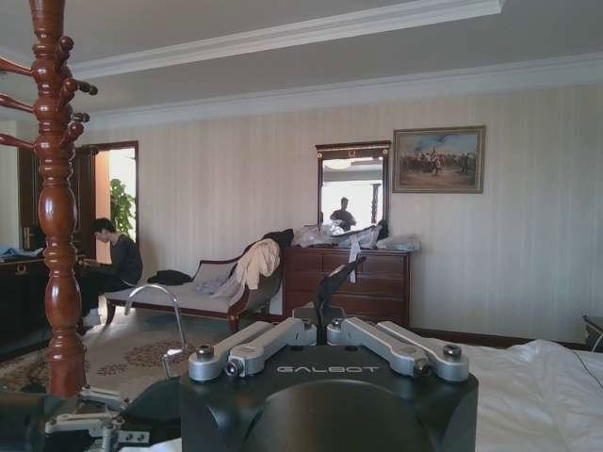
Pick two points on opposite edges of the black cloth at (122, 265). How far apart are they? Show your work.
Real size ≈ 40.4 cm
Opposite edges: (110, 254), (139, 279)
Size in the image = √((139 − 110)² + (279 − 254)²) = 38 px
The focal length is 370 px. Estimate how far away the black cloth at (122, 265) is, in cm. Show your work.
Distance from the camera = focal length × real size / size in the image = 370 × 40.4 / 38 = 393.4 cm
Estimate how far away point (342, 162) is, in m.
3.747
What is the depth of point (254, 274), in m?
3.285
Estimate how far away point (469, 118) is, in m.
3.388
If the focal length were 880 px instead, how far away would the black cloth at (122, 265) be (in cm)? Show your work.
Distance from the camera = focal length × real size / size in the image = 880 × 40.4 / 38 = 935.6 cm
